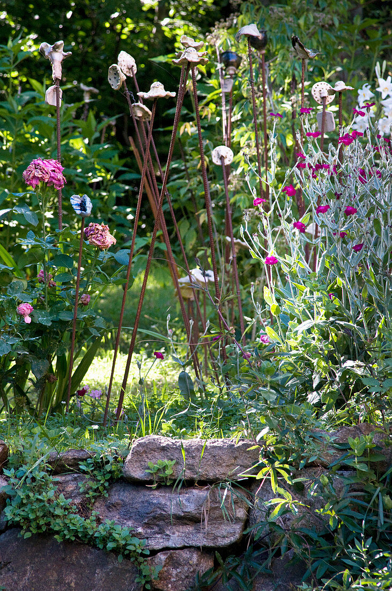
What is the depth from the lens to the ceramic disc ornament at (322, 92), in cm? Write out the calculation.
Edge pixels: (311, 93), (334, 93)
Physical size across the line of sight ≈ 8.2 cm
Size in the image = 334 - 311 = 23 px
Focal length ≈ 1670 px
Depth = focal length · physical size / size in the image = 1670 · 8.2 / 23 = 595.4 cm
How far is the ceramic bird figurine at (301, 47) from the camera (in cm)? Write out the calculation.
Edge pixels: (291, 36), (317, 54)
Physical size across the line of sight ≈ 11.0 cm
Size in the image = √((317 - 291)² + (54 - 36)²) = 32 px
Depth = focal length · physical size / size in the image = 1670 · 11.0 / 32 = 574.1 cm
